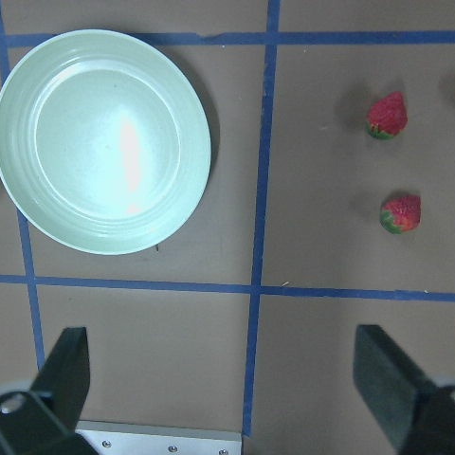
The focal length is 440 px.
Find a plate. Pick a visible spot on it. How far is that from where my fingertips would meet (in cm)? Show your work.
Where the fingertips would meet: pixel (220, 334), depth ≈ 15.9 cm
Plate: pixel (101, 137), depth ≈ 40.5 cm
Forward = object depth - fingertip depth = 40.5 - 15.9 = 24.6 cm
Right of the fingertips ≈ -9.1 cm
Down from the fingertips ≈ -12.0 cm
Total distance = sqrt(forward^2 + right^2 + down^2) = sqrt(24.6^2 + (-9.1)^2 + (-12.0)^2) = 28.8 cm
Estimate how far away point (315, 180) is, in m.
0.406
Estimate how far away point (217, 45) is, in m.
0.374
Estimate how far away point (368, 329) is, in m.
0.136
